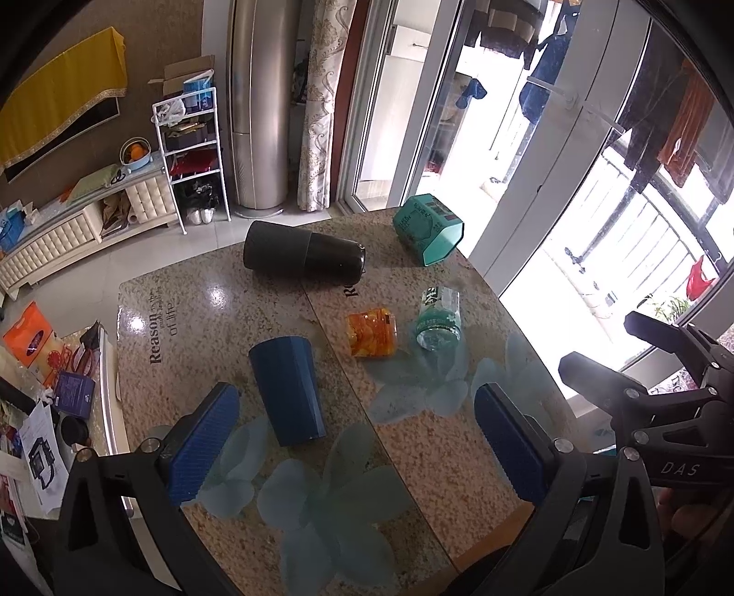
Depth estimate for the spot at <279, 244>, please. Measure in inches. Approximately 15.1 in.
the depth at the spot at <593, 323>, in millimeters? It's roughly 1633 mm from the lens.
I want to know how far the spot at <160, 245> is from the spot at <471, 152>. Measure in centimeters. 227.8 cm or so.
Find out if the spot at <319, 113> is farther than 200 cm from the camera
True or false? false
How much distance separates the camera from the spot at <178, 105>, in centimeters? That's 87.6 cm.
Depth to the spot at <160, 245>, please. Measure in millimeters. 1381 mm or so.
